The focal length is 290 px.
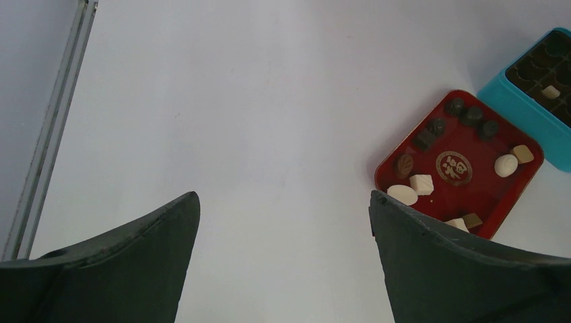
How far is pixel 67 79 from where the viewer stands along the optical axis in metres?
0.474

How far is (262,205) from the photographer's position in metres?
0.387

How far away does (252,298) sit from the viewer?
0.343 m

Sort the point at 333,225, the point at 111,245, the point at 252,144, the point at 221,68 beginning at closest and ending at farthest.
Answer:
the point at 111,245, the point at 333,225, the point at 252,144, the point at 221,68

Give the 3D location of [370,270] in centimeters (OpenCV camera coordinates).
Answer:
(10.5, 13.6, 36.3)

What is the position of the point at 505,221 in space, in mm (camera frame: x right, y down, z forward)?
(306, 83, 401)

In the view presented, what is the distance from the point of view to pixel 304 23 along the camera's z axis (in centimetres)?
51.9

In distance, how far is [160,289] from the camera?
10.2cm

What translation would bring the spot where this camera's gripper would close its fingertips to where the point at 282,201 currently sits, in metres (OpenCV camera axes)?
(-0.004, 0.035, 0.241)

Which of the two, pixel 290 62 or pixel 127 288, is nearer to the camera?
pixel 127 288

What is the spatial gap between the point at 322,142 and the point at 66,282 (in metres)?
0.387

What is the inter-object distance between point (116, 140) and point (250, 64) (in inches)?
9.23

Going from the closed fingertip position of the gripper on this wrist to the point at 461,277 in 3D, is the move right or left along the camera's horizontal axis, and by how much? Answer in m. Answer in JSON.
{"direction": "right", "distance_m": 0.045}

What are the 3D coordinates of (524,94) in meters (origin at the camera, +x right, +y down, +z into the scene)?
(0.343, -0.098, 0.412)

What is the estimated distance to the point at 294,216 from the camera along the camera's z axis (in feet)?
1.259

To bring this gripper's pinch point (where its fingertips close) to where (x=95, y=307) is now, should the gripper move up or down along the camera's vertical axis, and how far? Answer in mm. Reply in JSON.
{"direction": "down", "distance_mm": 17}

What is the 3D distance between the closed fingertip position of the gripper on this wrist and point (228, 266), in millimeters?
244

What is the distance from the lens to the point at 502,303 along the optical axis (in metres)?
0.059

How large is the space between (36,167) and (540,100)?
2.502 ft

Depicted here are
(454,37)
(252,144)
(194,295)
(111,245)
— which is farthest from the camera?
(454,37)

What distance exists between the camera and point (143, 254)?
0.090 m

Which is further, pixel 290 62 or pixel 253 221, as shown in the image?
pixel 290 62

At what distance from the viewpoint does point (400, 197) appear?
38.5 centimetres

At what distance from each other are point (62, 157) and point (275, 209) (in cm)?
30.4

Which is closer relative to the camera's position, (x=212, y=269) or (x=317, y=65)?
(x=212, y=269)

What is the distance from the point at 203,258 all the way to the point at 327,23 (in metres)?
0.444

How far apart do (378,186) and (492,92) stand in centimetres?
24.6
